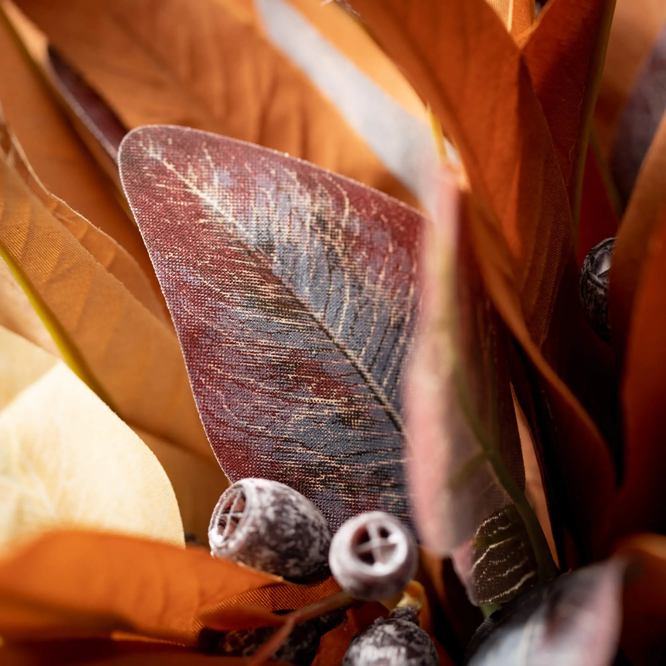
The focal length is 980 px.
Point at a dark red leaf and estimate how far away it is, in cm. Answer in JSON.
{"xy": [282, 309], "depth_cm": 12.8}
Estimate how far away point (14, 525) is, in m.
0.131
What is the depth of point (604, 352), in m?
0.148
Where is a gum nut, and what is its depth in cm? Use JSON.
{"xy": [271, 529], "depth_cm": 11.6}
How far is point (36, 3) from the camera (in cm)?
15.8
